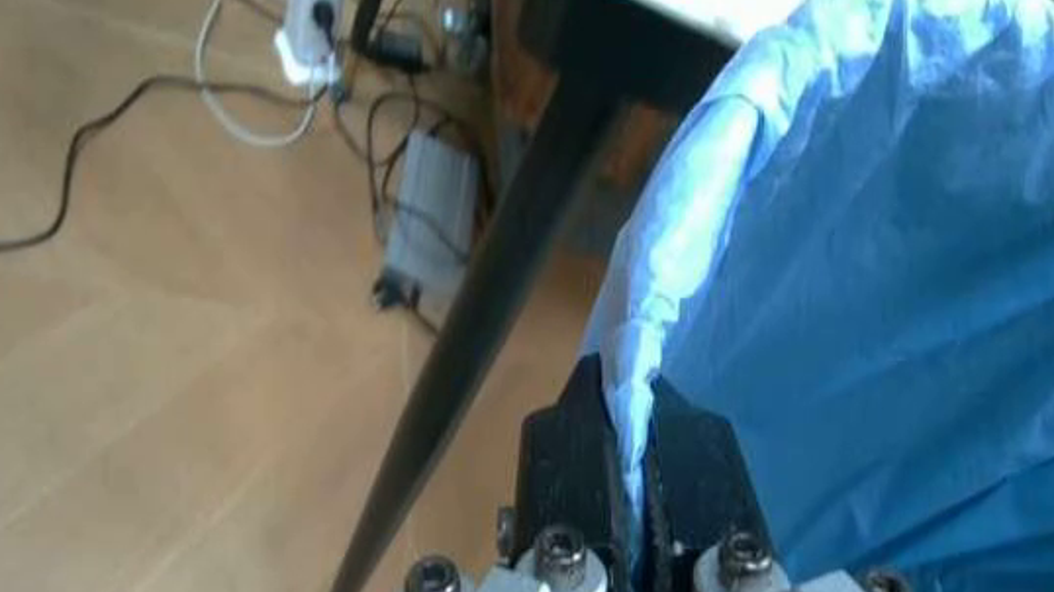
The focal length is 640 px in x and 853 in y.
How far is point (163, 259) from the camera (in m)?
0.909
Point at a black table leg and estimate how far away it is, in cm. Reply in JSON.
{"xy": [578, 112], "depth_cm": 36.9}
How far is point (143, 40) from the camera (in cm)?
103.1
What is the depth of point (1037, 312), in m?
0.196
